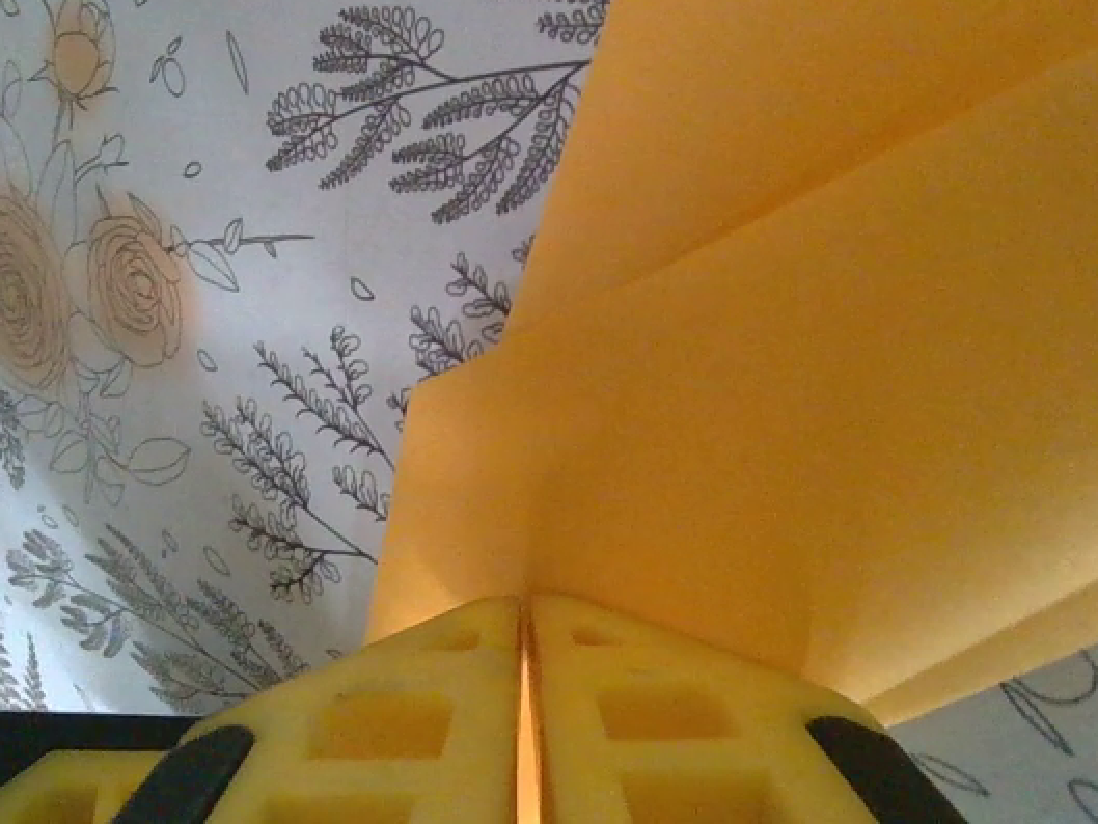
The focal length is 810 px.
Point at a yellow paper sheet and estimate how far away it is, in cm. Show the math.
Location: (849, 441)
Endpoints: (731, 235), (942, 665)
Apparent size = √((942 − 731)² + (665 − 235)²) = 479 px
Physical size ≈ 4.3 cm
Distance from the camera = focal length × physical size ÷ apparent size = 810 × 4.3 ÷ 479 = 7.3 cm
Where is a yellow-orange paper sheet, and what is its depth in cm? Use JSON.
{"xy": [822, 407], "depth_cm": 6.7}
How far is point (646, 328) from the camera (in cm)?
7.6
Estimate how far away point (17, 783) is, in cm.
11.1
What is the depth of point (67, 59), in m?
0.132
